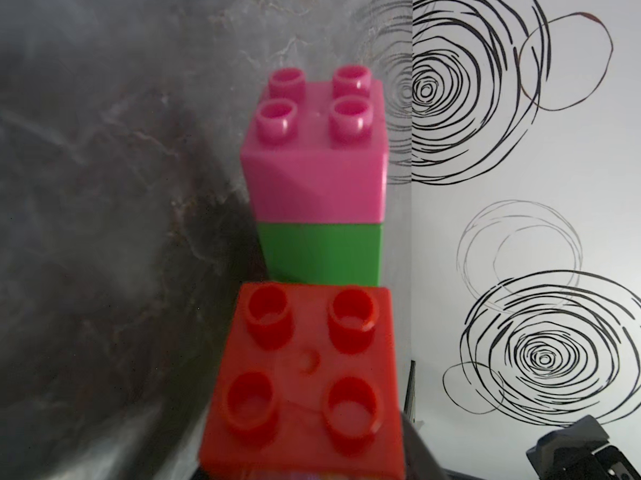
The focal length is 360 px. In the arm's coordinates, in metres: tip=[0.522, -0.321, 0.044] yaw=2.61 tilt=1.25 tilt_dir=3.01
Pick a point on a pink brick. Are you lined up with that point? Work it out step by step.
Pink brick: at (314, 151)
Spot straight below the gripper: (219, 392)
Gap right in the image ≈ -0.018 m, after correcting for the viewing angle (in raw pixels, the point is right of the landing spot)
Gap up in the image ≈ 0.062 m
Image right, in the arm's axes = (cos(yaw), sin(yaw)) = (cos(2.61), sin(2.61)) = (-0.862, 0.507)
Image up, in the arm's axes = (-sin(yaw), cos(yaw)) = (-0.507, -0.862)
Move = gap right × image right + gap up × image up = -0.018 × (-0.862, 0.507) + 0.062 × (-0.507, -0.862) = (-0.016, -0.063) m
Goal = tip + move = (0.522, -0.321) + (-0.016, -0.063) = (0.506, -0.384) m
Distance to move = √((-0.016)² + (-0.063)²) = 0.065 m
Lined up (within 0.02 m)? 0.065 ≥ 0.02, so no
